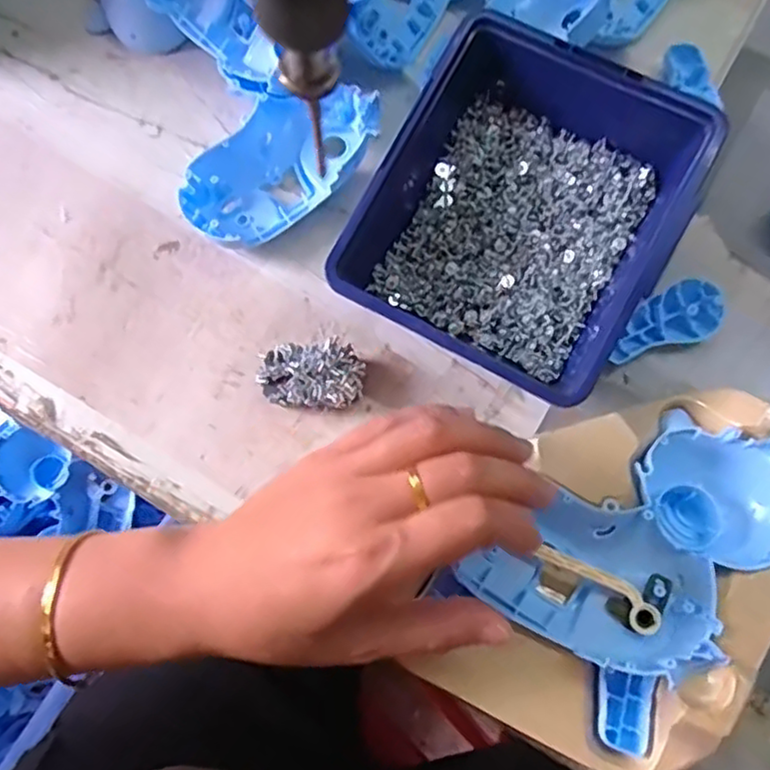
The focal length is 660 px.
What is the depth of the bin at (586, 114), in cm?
35.0
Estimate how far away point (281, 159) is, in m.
0.371
